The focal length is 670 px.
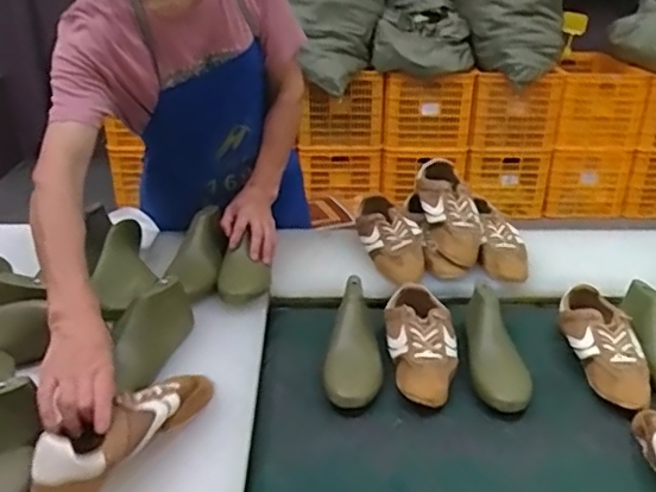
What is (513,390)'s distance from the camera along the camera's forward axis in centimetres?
96.3

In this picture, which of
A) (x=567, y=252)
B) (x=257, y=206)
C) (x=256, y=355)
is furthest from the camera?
(x=567, y=252)

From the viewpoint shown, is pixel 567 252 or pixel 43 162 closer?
pixel 43 162

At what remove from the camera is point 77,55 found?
1.051m

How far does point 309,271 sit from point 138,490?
1.821ft

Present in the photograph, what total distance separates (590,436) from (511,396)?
12.3cm

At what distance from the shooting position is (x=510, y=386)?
3.162ft

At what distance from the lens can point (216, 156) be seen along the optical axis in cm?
127.4

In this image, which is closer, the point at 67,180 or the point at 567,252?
the point at 67,180

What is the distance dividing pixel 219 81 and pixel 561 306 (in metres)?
0.717

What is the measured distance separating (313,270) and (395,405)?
32.7 centimetres

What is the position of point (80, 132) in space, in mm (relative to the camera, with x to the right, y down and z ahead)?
(-339, -155, 928)

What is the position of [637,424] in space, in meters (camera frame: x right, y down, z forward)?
(0.435, 0.251, 0.920)

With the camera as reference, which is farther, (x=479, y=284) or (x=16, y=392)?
(x=479, y=284)

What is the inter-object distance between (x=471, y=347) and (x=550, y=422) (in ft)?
0.551

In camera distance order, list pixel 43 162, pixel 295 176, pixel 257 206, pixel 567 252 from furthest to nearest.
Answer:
pixel 295 176
pixel 567 252
pixel 257 206
pixel 43 162

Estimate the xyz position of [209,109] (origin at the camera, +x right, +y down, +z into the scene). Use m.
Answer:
(-0.210, -0.242, 1.199)

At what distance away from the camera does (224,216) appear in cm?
122.0

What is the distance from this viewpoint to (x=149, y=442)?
0.785 m

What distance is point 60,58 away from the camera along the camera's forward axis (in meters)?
1.029

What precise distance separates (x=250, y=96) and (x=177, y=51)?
166mm

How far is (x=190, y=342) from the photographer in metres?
1.032

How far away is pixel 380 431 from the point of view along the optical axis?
929 millimetres
